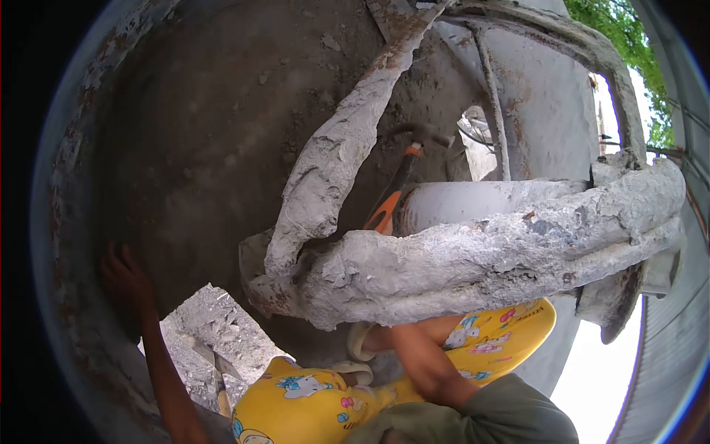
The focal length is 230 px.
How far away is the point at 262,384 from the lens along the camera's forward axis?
6.32 inches

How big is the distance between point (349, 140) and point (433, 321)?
1.323 ft

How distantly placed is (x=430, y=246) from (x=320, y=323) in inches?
5.05

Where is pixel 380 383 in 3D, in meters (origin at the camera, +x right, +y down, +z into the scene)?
(0.002, 0.478, 0.577)

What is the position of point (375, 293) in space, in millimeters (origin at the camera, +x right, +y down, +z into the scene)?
(-3, 46, 154)

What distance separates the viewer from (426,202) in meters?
0.39

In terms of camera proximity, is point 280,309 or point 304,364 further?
point 304,364

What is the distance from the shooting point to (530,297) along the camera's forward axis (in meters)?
0.11

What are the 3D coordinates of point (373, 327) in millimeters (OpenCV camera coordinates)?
(-14, 213, 449)

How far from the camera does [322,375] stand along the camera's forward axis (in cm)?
22.9

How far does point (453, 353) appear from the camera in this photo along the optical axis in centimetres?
37.7

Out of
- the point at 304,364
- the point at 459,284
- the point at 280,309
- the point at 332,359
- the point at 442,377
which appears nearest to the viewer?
the point at 459,284

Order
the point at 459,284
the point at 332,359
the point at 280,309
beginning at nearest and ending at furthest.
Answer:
the point at 459,284
the point at 280,309
the point at 332,359

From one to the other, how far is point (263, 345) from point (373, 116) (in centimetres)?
109.4

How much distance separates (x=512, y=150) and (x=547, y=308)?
2.567 feet

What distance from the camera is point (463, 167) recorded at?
0.71 meters

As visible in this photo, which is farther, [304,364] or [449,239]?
[304,364]

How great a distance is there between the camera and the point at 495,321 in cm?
34.7

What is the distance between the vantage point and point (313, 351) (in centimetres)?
43.4

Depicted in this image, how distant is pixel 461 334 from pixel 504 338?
8.3 centimetres

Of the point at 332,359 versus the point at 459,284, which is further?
the point at 332,359

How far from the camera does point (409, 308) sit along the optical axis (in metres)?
0.15

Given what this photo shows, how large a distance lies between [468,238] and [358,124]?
0.364 feet
